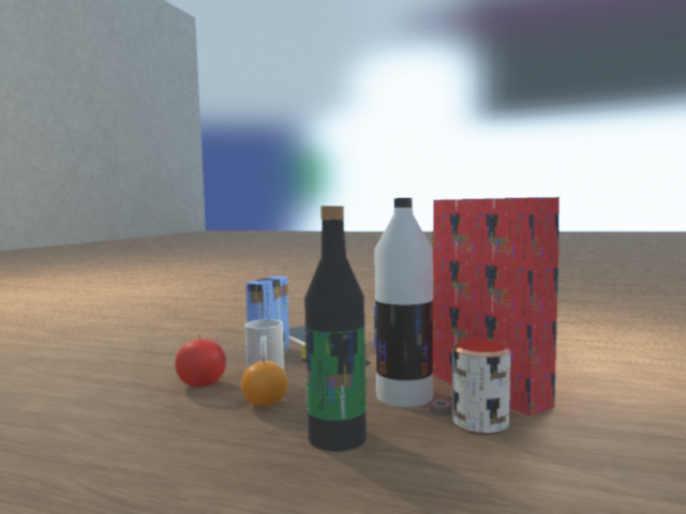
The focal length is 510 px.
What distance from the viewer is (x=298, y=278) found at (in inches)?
81.69

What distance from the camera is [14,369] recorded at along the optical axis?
0.97 meters

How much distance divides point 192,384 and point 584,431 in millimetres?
591

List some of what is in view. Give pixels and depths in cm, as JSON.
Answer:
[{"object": "mug", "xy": [264, 342], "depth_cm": 84.2}, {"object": "bottle", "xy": [334, 344], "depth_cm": 61.1}, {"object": "box", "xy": [498, 288], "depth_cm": 74.8}]

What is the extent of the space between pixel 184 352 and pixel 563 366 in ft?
2.19

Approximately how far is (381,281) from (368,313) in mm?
659

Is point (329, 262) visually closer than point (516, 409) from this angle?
Yes

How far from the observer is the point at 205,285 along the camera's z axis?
1.95m

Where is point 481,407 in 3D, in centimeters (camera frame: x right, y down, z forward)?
(17.9, 19.4, 65.6)

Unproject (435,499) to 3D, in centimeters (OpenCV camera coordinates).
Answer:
(9.5, 24.9, 52.1)

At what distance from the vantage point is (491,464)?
589 mm

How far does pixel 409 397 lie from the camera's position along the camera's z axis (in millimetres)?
757

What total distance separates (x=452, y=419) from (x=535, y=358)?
0.14 meters

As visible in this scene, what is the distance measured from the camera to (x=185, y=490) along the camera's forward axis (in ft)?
1.79

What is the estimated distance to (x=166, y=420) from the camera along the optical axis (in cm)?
72.7

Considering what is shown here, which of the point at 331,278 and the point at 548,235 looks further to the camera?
the point at 548,235

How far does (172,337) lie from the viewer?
3.882 feet

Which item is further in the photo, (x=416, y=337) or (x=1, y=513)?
(x=416, y=337)
